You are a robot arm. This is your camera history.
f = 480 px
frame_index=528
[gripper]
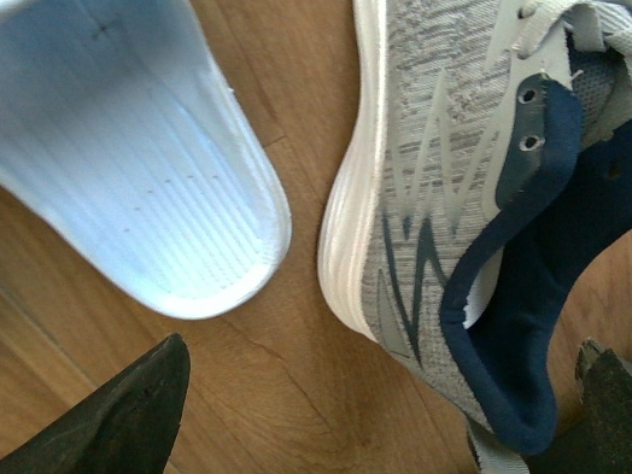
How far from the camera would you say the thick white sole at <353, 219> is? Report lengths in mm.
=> 203 mm.
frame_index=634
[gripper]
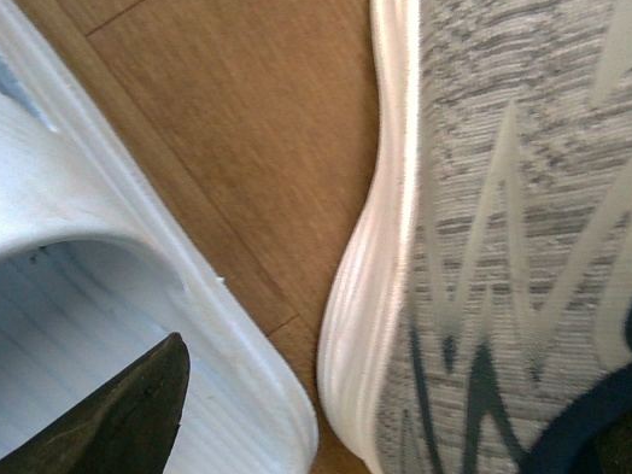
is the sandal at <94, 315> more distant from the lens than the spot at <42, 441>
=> Yes.
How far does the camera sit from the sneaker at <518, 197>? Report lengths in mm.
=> 88 mm.
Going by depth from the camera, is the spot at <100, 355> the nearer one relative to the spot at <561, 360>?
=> No.
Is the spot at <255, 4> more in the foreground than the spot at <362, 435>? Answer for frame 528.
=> Yes.
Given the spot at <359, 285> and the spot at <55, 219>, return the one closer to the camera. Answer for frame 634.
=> The spot at <55, 219>.
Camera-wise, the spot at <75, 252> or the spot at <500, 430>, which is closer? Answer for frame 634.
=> The spot at <500, 430>.
